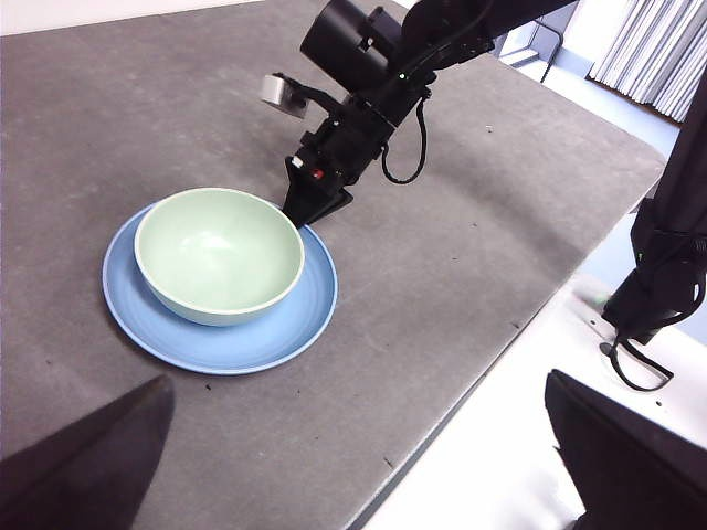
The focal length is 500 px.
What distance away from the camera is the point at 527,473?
42.0 centimetres

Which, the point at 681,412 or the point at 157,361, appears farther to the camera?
the point at 681,412

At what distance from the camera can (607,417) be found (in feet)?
0.311

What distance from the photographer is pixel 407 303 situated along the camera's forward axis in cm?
52.7

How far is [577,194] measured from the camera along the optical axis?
2.491ft

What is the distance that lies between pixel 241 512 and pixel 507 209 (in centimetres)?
50.9

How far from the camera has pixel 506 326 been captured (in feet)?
1.762

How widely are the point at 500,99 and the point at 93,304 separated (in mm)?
774

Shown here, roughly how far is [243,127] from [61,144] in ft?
0.716

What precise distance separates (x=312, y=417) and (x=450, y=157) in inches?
18.81

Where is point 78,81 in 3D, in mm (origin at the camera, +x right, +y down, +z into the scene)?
(-378, -247, 673)

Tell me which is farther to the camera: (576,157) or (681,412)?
(576,157)

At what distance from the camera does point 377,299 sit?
52.2cm

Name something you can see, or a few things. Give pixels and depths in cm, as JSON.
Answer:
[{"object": "green bowl", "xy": [219, 248], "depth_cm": 49.7}, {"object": "blue plate", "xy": [277, 332], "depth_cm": 45.7}]

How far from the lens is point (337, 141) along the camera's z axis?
0.482m

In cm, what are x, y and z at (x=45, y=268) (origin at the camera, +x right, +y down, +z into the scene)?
(-28.7, 0.3, 45.8)

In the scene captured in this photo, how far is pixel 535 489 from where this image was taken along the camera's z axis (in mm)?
411

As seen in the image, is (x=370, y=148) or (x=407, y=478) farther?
(x=370, y=148)
